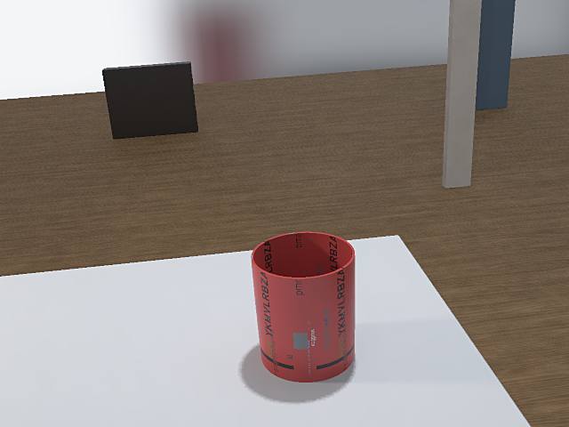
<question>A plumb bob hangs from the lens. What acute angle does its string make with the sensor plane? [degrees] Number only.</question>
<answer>23</answer>
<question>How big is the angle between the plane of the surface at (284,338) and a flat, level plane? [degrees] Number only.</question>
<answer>89</answer>
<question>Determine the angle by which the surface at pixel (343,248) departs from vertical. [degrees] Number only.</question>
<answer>1</answer>
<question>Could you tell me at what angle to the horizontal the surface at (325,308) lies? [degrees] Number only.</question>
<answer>89</answer>
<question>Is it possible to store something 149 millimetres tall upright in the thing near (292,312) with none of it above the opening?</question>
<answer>No</answer>
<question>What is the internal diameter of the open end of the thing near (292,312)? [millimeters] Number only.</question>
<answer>86</answer>
